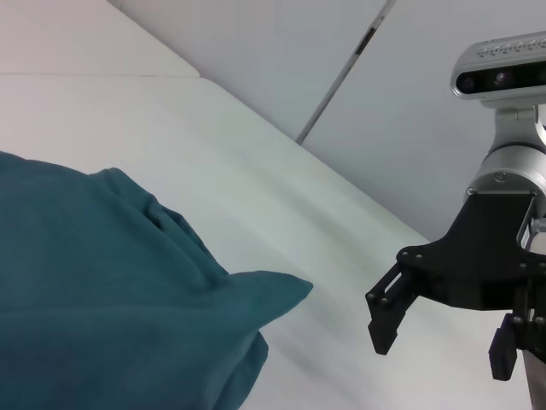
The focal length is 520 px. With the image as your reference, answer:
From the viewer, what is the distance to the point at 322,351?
0.40 meters

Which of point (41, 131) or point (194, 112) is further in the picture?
point (194, 112)

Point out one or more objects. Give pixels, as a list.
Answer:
- cloth [281,286]
- fabric [222,312]

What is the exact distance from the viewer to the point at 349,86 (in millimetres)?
775

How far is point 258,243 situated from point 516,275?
242 millimetres

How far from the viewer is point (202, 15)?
0.84m

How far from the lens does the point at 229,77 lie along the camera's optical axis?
84.6 centimetres

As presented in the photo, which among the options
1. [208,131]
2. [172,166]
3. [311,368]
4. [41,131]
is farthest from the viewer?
[208,131]

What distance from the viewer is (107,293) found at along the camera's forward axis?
32.2 centimetres

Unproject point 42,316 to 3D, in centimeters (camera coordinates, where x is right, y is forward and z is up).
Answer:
(-12.0, 28.1, -5.8)

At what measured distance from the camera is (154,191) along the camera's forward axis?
0.46 metres

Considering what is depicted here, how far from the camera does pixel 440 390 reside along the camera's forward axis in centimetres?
45.2

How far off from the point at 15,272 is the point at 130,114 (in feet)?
0.98

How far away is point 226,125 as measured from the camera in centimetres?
70.8

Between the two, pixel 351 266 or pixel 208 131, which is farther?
pixel 208 131

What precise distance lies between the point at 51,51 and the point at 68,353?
421mm

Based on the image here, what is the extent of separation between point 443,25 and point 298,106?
0.23m

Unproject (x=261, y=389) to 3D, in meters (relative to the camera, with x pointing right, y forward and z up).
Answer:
(-0.004, 0.331, -0.115)
